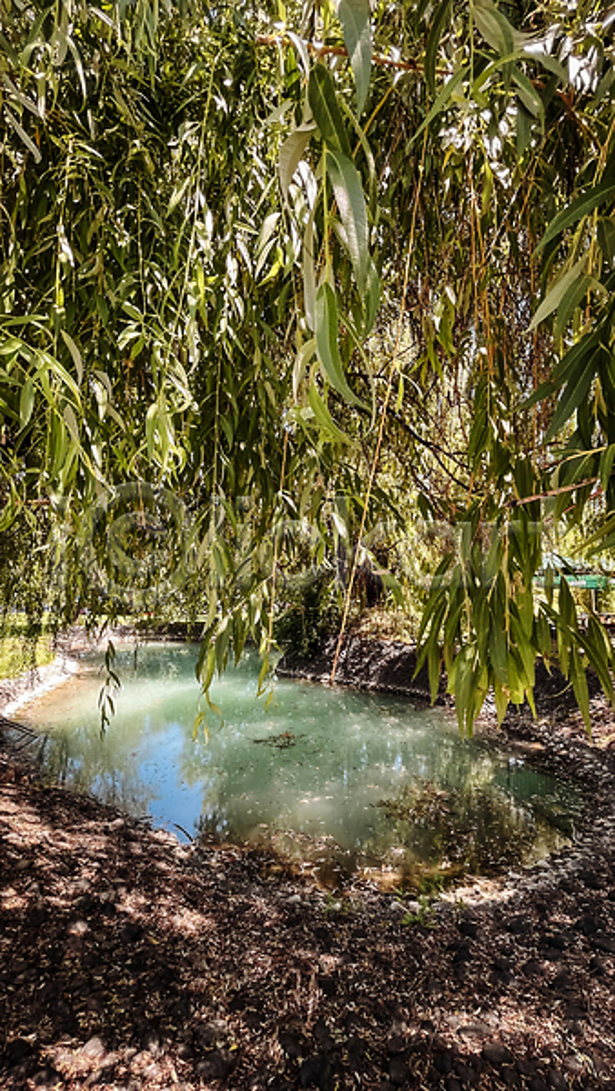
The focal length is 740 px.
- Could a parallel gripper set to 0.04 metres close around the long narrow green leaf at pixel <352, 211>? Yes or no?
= yes
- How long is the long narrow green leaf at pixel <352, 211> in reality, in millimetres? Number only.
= 110
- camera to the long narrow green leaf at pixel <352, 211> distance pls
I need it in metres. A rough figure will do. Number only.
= 0.58
